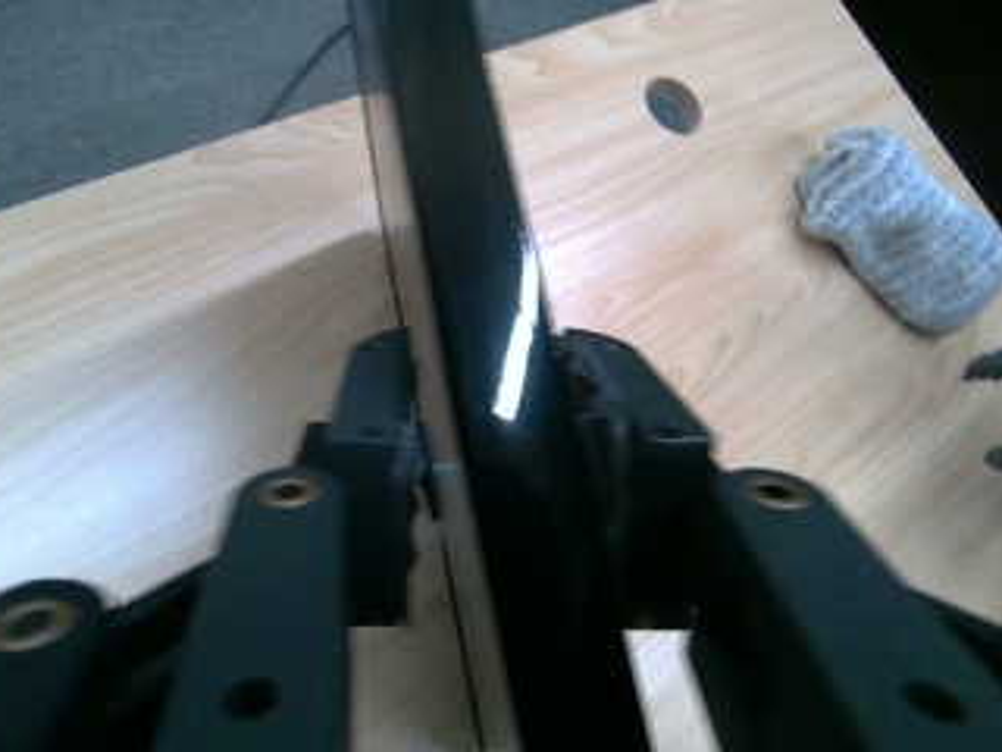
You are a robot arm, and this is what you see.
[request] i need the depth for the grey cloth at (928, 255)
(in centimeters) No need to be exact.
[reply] 47 cm
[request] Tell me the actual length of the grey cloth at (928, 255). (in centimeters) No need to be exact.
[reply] 15 cm
